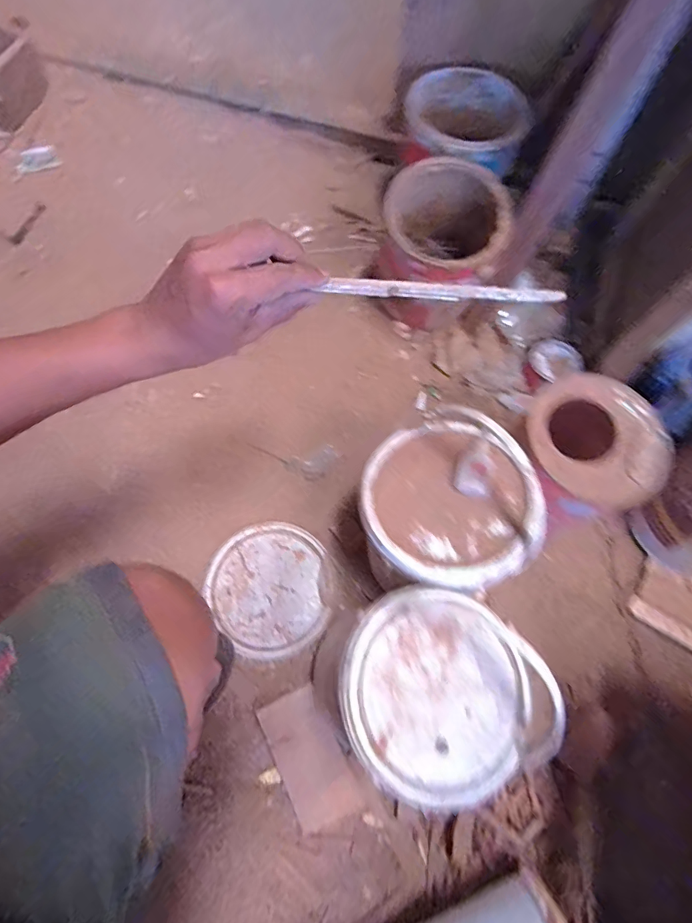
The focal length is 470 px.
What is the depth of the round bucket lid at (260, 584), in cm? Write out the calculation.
Endpoints: (268, 522), (268, 662)
Real size ≈ 19.1 cm
Apparent size = 662 - 522 = 140 px
Distance from the camera = focal length · real size / apparent size = 470 · 19.1 / 140 = 64.1 cm
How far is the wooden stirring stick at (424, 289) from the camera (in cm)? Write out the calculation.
Endpoints: (319, 286), (566, 298)
Real size ≈ 17.9 cm
Apparent size = √((566 - 319)² + (298 - 286)²) = 247 px
Distance from the camera = focal length · real size / apparent size = 470 · 17.9 / 247 = 34.1 cm
